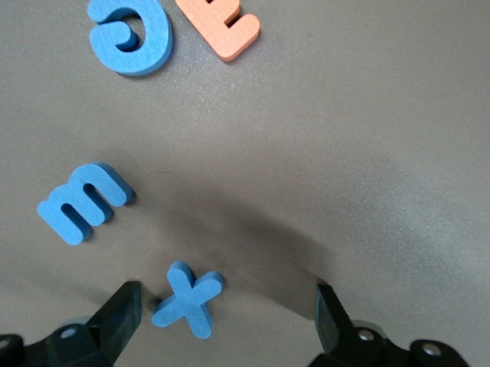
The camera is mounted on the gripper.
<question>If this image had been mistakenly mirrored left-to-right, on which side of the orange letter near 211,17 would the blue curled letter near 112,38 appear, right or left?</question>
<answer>right</answer>
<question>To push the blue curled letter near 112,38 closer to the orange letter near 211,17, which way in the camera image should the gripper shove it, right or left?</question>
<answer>right</answer>
